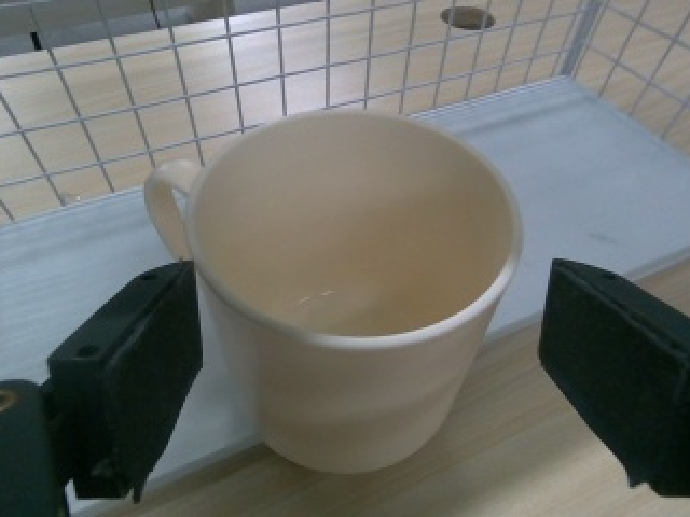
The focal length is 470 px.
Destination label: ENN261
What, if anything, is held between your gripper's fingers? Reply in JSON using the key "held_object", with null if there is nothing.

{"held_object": null}

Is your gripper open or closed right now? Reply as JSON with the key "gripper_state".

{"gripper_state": "open"}

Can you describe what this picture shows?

A cream-coloured object with a handle stands between two dark gripper fingers, with a grey board and a wire grid behind it on a light wood-look surface.

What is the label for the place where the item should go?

The destination label is ENN261.

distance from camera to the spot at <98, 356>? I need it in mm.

62 millimetres

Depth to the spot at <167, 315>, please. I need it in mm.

82 millimetres

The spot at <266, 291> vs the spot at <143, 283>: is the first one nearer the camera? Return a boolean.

False

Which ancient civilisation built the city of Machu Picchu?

Machu Picchu was built by the Inca.

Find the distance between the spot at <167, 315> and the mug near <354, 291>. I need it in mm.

121 millimetres

